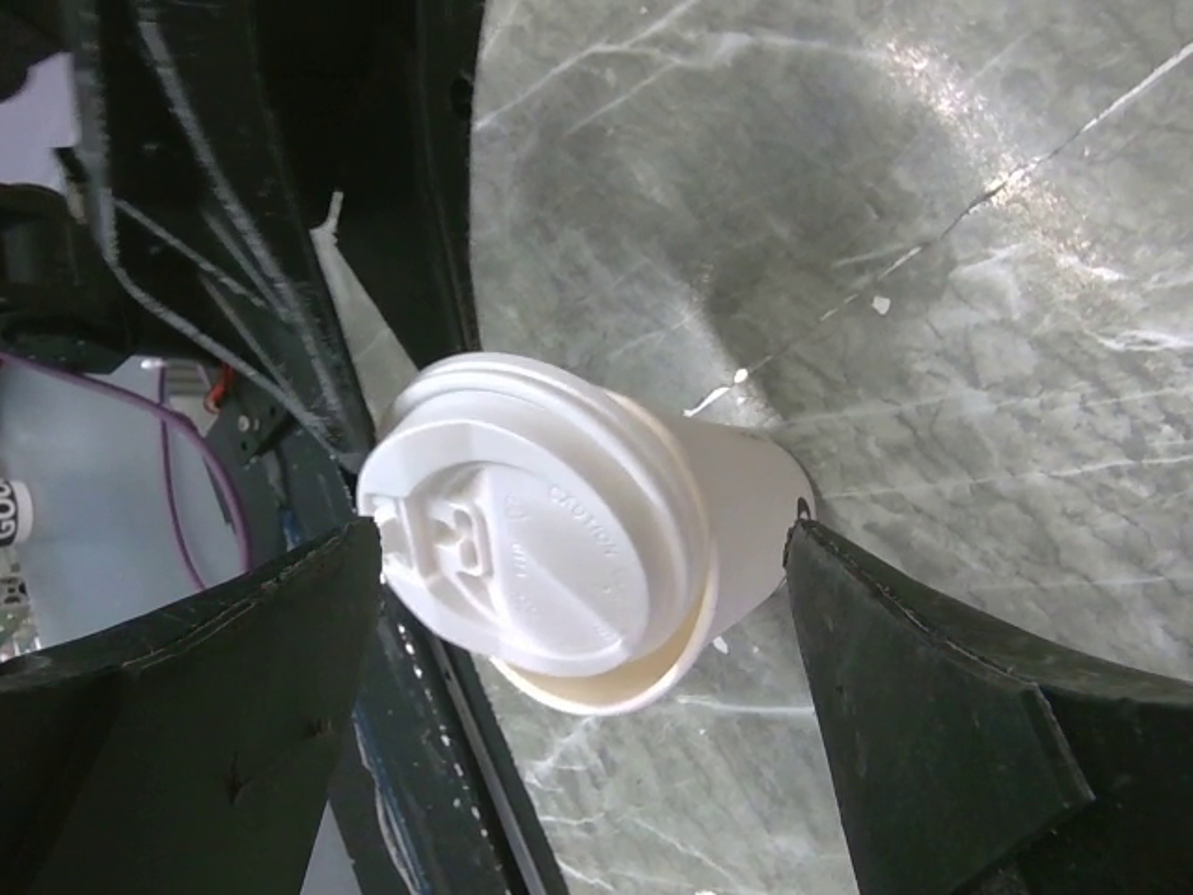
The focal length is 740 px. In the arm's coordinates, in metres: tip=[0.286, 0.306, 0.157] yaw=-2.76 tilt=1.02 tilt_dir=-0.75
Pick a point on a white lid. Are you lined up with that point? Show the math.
White lid: at (541, 517)
Going straight down, the gripper lands at: (597, 532)
Gap right in the picture ~ -0.012 m
Gap up in the picture ~ 0.003 m
Picture right, in the arm's axes = (cos(yaw), sin(yaw)) = (cos(-2.76), sin(-2.76)) = (-0.928, -0.372)
Picture up, in the arm's axes = (-sin(yaw), cos(yaw)) = (0.372, -0.928)
Move = gap right * picture right + gap up * picture up = -0.012 * (-0.928, -0.372) + 0.003 * (0.372, -0.928) = (0.012, 0.002) m
Goal = tip + move = (0.286, 0.306) + (0.012, 0.002) = (0.298, 0.308) m
Length of the move = sqrt(0.012**2 + 0.002**2) = 0.012 m
Lined up (within 0.02 m)? 0.012 < 0.02, so yes
